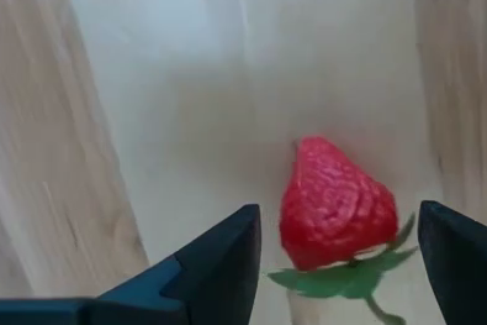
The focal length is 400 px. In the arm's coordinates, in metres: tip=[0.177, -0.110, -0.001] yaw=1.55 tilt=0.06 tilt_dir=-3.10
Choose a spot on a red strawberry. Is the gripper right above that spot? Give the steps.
Red strawberry: at (332, 221)
Going straight down, the gripper lands at: (337, 221)
Error right in the picture ≈ -0.002 m
Error up in the picture ≈ 0.006 m
Picture right, in the arm's axes = (cos(yaw), sin(yaw)) = (cos(1.55), sin(1.55)) = (0.021, 1.000)
Picture up, in the arm's axes = (-sin(yaw), cos(yaw)) = (-1.000, 0.021)
Move = error right × picture right + error up × picture up = -0.002 × (0.021, 1.000) + 0.006 × (-1.000, 0.021) = (-0.006, -0.002) m
New position = tip + move = (0.177, -0.110) + (-0.006, -0.002) = (0.171, -0.112) m
Length of the move = √((-0.006)² + (-0.002)²) = 0.006 m
Lined up (within 0.02 m)? 0.006 < 0.02, so yes
